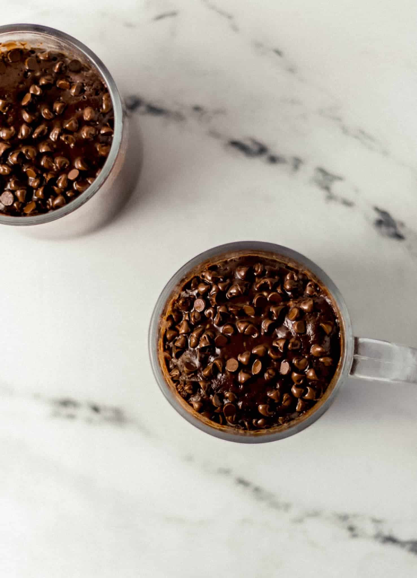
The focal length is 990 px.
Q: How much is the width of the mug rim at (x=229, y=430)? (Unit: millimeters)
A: 85 millimeters
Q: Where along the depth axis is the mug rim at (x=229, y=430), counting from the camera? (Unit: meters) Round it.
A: 0.41 meters
